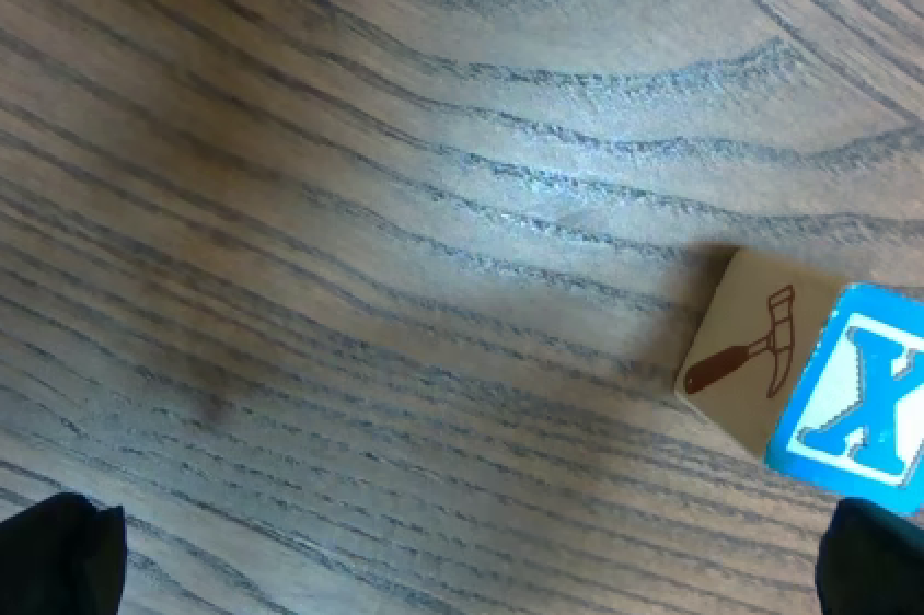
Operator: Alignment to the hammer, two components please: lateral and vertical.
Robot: About 0.048 m to the right and 0.005 m up.
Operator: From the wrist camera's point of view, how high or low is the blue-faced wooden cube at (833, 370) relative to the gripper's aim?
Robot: The blue-faced wooden cube at (833, 370) is 0.015 m up.
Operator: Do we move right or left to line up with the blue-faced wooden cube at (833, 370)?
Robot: Hmm, right.
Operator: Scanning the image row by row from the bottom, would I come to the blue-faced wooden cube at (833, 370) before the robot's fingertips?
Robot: No.
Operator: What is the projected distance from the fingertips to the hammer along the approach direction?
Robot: 0.034 m from the fingertips.
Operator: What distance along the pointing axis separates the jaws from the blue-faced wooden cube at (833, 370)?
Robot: Estimated 0.018 m.
